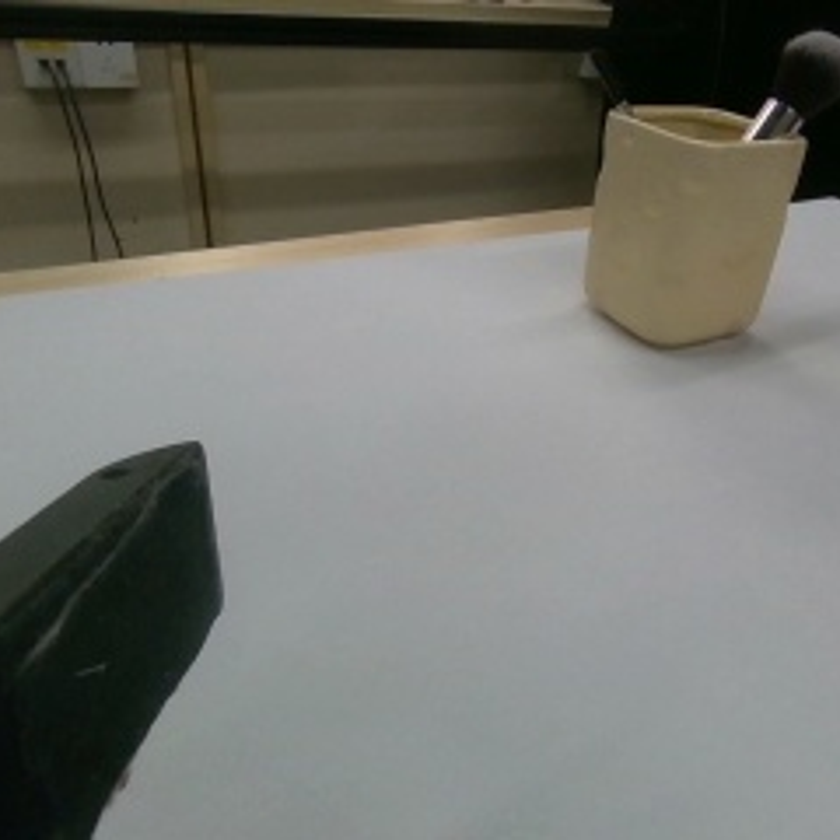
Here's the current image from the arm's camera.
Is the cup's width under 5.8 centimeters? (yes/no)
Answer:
No.
